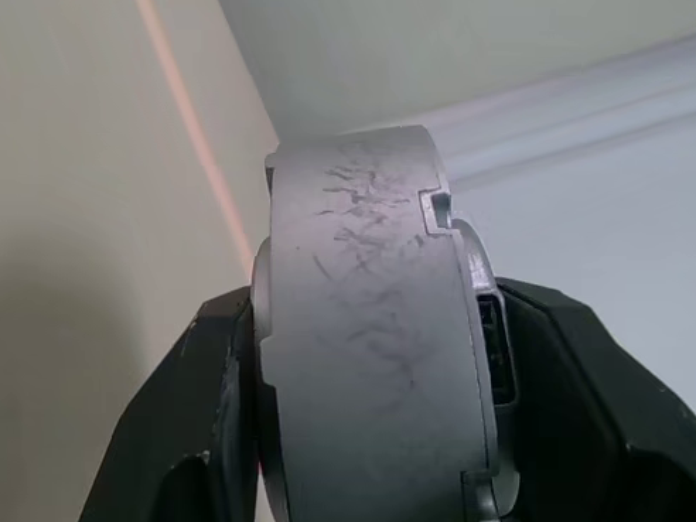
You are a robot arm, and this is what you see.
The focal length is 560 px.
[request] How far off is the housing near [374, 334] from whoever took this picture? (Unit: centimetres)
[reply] 7.3 cm.
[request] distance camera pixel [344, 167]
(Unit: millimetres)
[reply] 92 mm.
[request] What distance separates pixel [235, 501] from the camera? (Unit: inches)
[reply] 2.7 in.
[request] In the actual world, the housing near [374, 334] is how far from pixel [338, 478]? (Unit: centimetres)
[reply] 1.8 cm.
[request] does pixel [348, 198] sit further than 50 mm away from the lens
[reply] Yes.
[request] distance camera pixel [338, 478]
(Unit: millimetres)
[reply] 70 mm.
